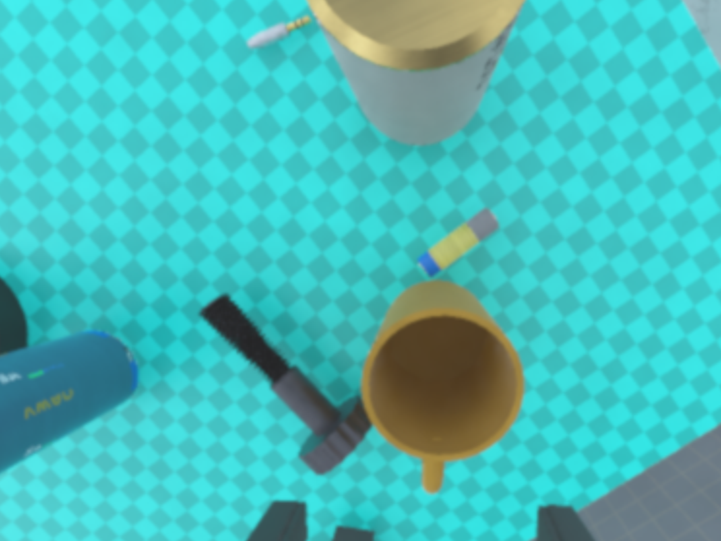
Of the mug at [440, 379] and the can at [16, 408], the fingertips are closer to the mug.
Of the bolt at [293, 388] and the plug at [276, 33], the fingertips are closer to the bolt.
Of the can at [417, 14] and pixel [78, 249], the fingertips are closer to the can at [417, 14].
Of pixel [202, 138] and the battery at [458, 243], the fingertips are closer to the battery at [458, 243].
